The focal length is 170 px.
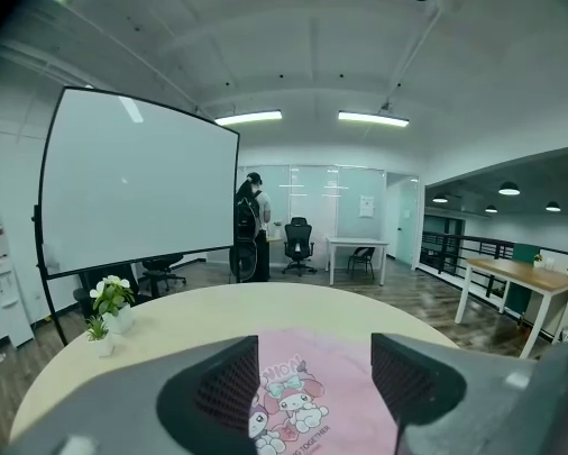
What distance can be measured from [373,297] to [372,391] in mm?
2306

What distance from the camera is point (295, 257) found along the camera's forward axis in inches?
128.41

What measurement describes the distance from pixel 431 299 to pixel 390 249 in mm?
2875

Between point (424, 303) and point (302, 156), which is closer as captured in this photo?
point (424, 303)

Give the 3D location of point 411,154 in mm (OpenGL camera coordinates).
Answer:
(2955, 1889, -3307)

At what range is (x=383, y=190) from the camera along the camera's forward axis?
11.477 ft

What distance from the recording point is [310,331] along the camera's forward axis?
1.084ft

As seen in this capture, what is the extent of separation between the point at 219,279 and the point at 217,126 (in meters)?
2.58

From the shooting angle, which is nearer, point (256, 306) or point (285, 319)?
point (285, 319)

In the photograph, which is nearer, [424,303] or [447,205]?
[424,303]

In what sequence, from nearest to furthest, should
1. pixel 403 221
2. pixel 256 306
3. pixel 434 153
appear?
pixel 256 306 < pixel 434 153 < pixel 403 221

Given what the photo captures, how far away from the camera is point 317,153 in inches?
147.43

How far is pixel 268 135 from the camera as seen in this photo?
154.42 inches

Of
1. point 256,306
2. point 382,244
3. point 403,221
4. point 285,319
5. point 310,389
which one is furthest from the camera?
point 403,221

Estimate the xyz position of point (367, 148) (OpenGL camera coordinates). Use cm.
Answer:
(185.7, 189.0, -352.9)

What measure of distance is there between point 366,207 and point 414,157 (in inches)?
71.04

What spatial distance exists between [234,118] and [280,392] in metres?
3.51

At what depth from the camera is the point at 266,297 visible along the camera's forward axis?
59.6 centimetres

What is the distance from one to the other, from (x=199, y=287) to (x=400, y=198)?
524.3cm

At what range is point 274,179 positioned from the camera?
3921 millimetres

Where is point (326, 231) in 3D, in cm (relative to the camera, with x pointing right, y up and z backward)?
(93.4, -9.0, -370.9)

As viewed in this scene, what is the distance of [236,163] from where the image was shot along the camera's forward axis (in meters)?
1.30

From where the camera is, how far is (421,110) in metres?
2.50
